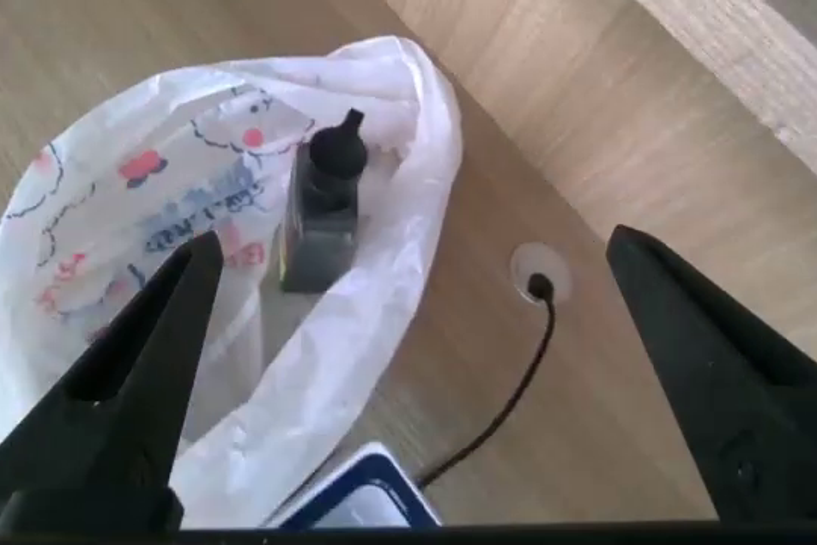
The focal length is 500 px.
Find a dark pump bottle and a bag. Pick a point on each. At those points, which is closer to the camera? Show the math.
Dark pump bottle: pixel (333, 156), depth: about 25.8 cm
Bag: pixel (165, 168), depth: about 33.3 cm
Depths: 25.8 < 33.3
Answer: dark pump bottle
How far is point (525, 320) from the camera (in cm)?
40.5
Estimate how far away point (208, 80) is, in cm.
32.8
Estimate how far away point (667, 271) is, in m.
0.099
